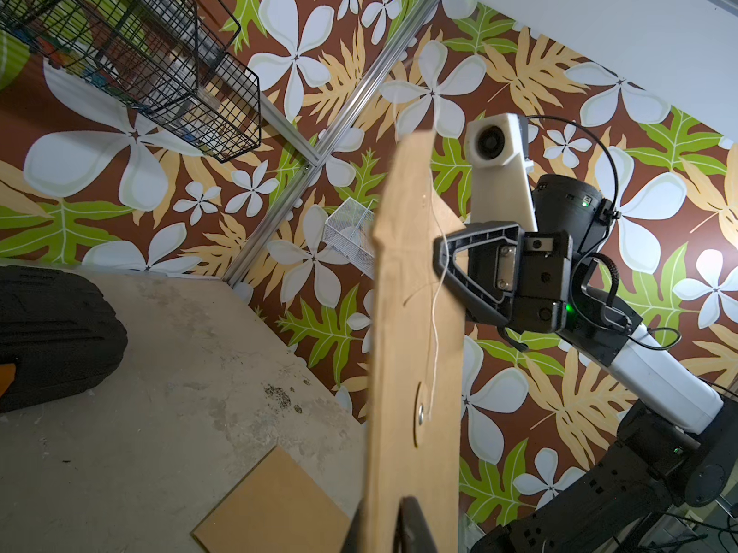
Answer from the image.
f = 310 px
<question>the depth at point (x=383, y=18)?</question>
<answer>71.3 centimetres</answer>
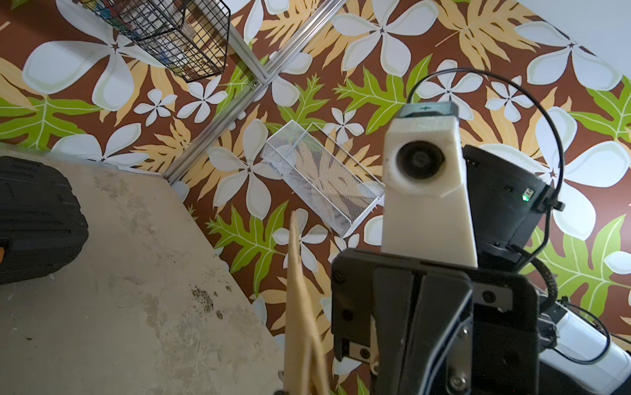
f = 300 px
<question>the depth at point (x=121, y=164)?</question>
<answer>69.1 centimetres</answer>
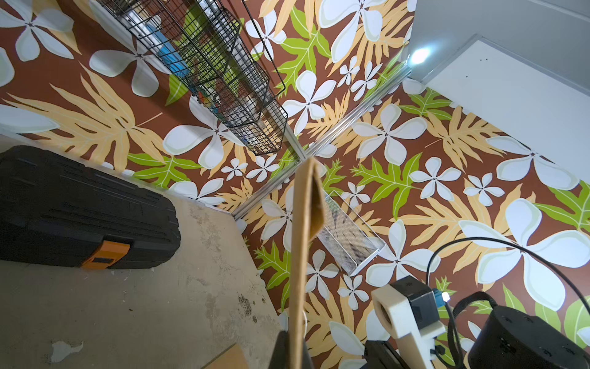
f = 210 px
<question>the depth at point (x=349, y=127)?</question>
<answer>87.3 centimetres</answer>
